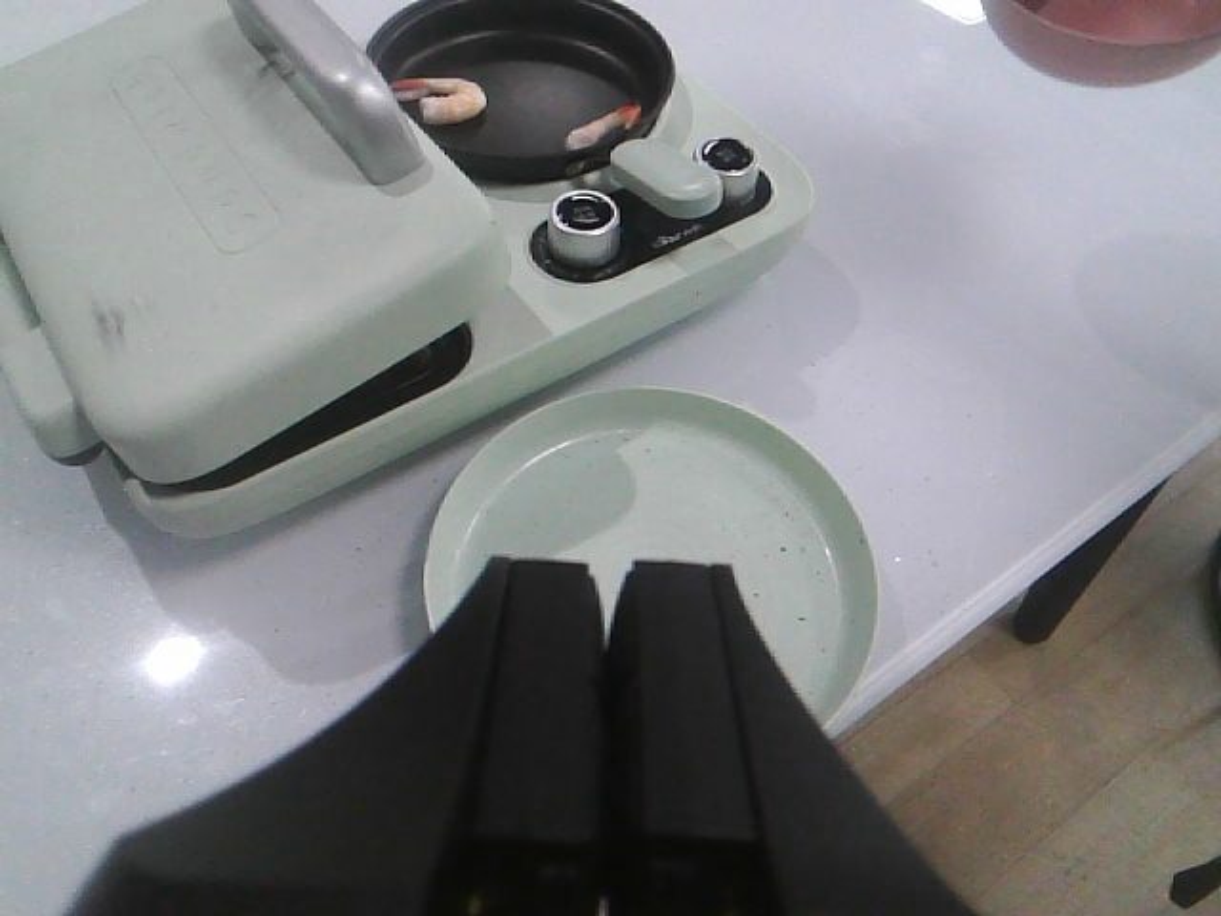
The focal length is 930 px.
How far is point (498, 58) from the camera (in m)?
0.547
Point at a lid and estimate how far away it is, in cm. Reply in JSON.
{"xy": [222, 271], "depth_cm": 34.9}
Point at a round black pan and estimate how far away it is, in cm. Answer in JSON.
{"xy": [558, 65], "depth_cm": 54.5}
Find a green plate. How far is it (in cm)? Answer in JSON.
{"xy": [607, 478], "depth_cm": 42.5}
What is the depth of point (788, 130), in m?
0.602
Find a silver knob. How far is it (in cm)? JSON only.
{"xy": [582, 228], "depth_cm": 42.9}
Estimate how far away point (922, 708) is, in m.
1.145
